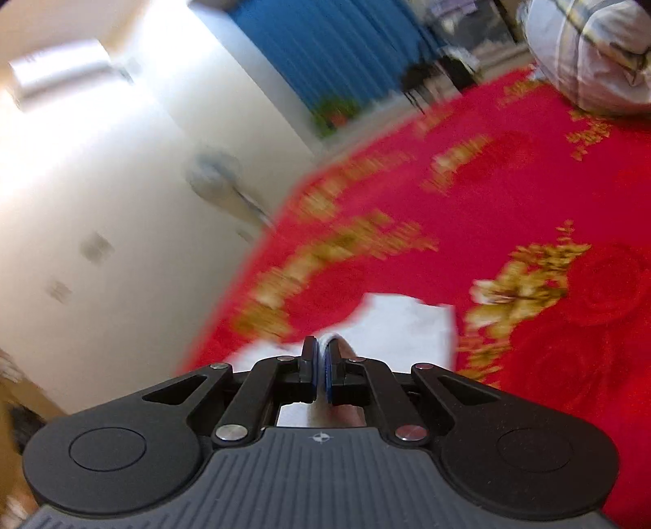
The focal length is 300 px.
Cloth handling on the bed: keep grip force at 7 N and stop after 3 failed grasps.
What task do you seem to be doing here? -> You seem to be gripping a white cloth on the bed, perhaps to fold or move it.
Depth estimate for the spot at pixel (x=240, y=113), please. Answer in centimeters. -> 205
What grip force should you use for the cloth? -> 7 N
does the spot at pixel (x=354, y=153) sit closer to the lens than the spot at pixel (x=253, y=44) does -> Yes.
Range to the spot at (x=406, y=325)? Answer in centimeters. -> 44
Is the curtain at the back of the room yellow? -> No, the curtain is blue.
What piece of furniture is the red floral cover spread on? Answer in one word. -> Bed
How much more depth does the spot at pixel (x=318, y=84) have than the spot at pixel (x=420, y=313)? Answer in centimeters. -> 192
